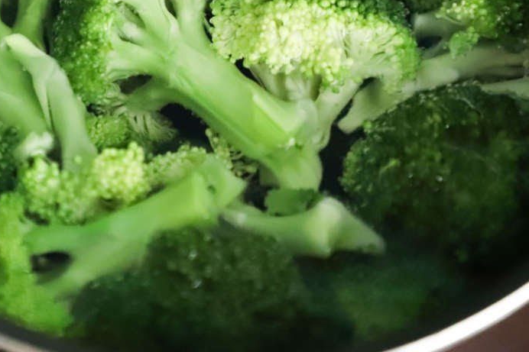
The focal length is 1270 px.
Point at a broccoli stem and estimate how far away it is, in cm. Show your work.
Location: (133, 227)
Opposite edges: (43, 284), (237, 179)
Size in the image = sqrt((237 - 43)^2 + (284 - 179)^2) = 221 px
Actual size ≈ 5.3 cm
Distance from the camera = focal length * actual size / size in the image = 1270 * 5.3 / 221 = 30.5 cm
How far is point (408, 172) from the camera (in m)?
0.311
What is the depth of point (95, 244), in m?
0.307
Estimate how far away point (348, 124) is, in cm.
33.0
